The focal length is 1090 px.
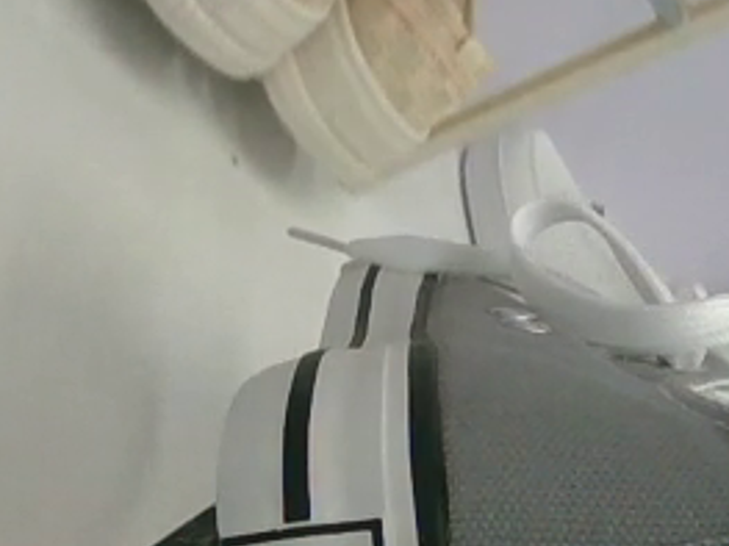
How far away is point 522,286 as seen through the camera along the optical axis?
5.59 inches

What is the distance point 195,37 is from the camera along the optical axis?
0.424m

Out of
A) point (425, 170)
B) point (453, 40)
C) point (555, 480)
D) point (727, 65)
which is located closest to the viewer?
point (555, 480)

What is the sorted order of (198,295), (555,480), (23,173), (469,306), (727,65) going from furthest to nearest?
1. (727,65)
2. (198,295)
3. (23,173)
4. (469,306)
5. (555,480)

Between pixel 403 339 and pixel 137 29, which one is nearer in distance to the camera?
pixel 403 339

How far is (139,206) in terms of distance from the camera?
0.425 meters

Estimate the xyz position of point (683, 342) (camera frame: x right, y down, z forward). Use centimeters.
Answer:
(4.1, 0.9, 13.6)

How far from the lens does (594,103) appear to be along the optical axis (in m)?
0.795

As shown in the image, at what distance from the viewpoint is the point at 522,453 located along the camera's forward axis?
0.115m

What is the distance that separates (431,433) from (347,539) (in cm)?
1.5

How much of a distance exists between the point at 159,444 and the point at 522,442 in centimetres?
28.0

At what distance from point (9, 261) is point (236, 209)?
0.143 m

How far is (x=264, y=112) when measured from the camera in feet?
1.764

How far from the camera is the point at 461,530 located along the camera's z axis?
0.355 ft

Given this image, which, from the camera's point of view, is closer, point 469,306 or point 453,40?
point 469,306

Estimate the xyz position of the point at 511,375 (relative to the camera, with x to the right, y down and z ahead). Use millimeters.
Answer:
(17, 12, 124)

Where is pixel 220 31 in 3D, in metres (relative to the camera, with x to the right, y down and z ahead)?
(-0.052, -0.089, 0.424)

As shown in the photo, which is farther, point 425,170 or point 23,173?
point 425,170

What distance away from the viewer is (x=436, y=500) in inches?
4.34

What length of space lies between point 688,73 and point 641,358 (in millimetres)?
685

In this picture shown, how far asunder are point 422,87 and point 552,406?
14.27 inches

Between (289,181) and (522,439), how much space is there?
1.391 ft

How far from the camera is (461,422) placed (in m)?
0.118
